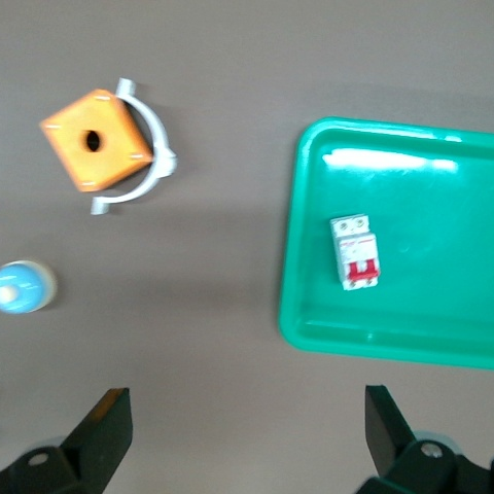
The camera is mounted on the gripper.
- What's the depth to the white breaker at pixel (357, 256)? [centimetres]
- 40.7 cm
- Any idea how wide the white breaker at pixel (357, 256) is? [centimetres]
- 4.2 cm
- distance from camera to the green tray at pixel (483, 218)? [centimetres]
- 45.8 cm
